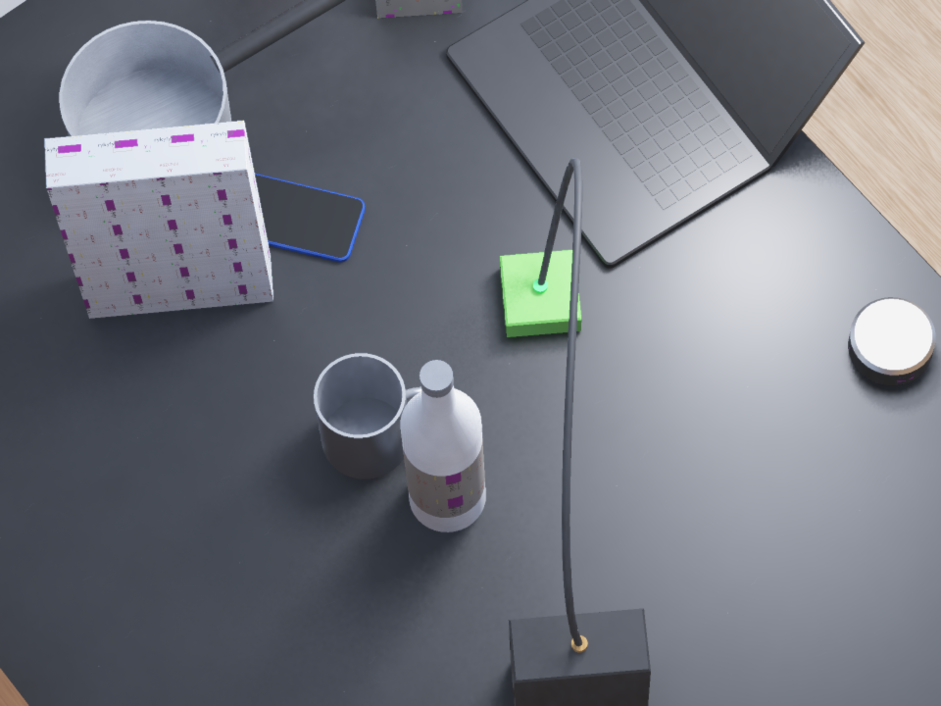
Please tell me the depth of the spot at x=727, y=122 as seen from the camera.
3.29 m
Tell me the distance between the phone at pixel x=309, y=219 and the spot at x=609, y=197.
0.31 m
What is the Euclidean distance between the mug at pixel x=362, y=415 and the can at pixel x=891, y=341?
0.53 m
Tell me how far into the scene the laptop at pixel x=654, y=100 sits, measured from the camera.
3.30 m
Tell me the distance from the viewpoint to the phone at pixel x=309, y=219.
3.26 m
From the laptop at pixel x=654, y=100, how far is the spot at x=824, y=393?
0.37 m
